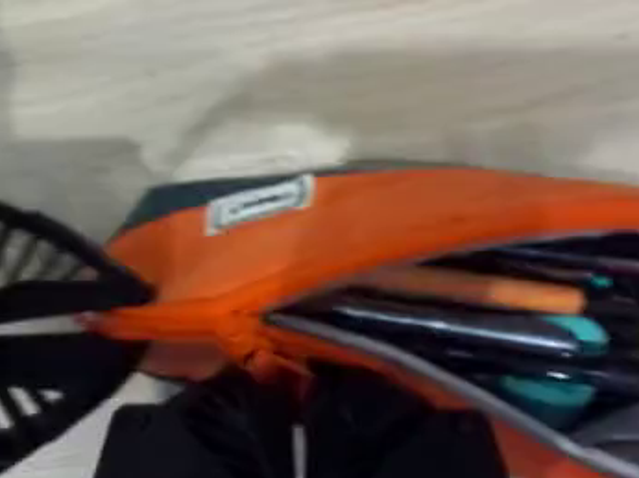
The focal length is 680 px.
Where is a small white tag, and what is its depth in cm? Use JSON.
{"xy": [244, 205], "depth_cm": 22.2}
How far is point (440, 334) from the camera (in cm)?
23.2
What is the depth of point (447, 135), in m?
0.255
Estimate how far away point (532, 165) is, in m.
0.255
